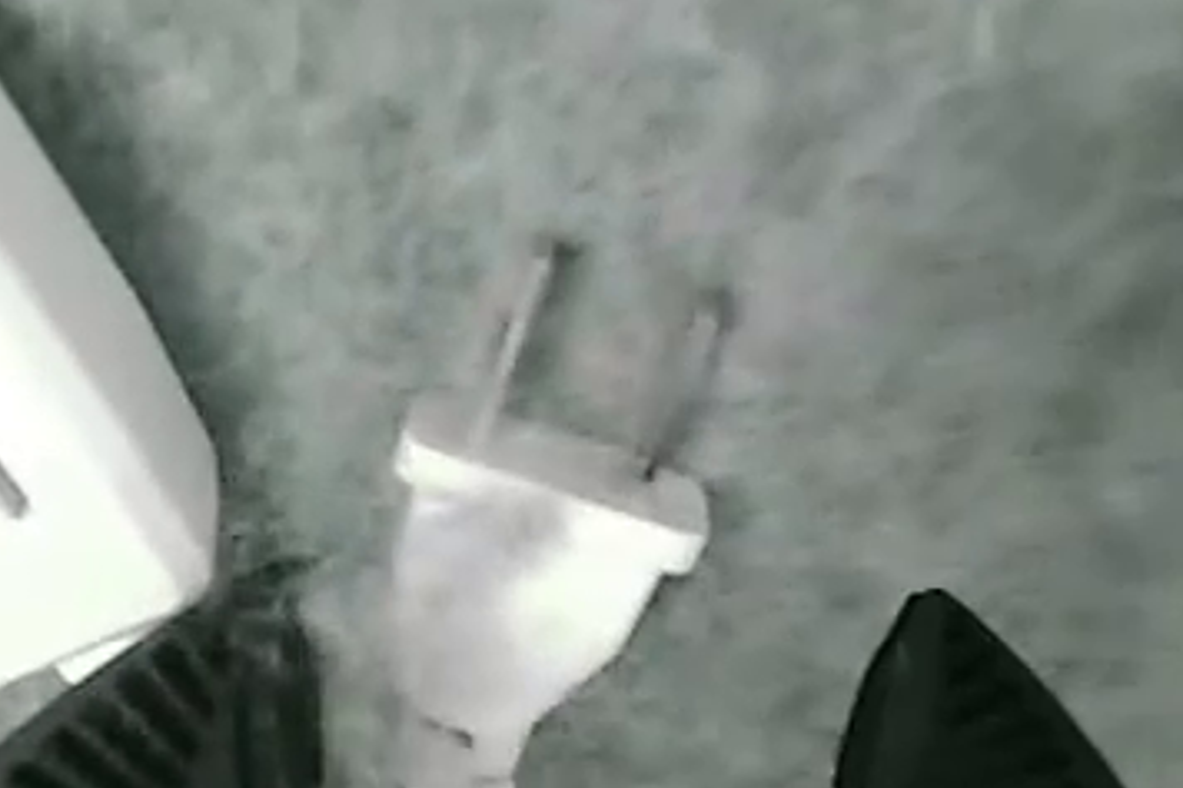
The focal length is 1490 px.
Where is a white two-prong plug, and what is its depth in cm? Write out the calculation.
Location: (539, 540)
Endpoints: (392, 557), (667, 578)
Apparent size = sqrt((667 - 392)**2 + (578 - 557)**2) = 276 px
True size ~ 2.2 cm
Distance = focal length * true size / apparent size = 1490 * 2.2 / 276 = 11.9 cm
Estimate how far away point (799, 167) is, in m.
0.113
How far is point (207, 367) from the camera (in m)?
0.120
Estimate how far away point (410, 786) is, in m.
0.129
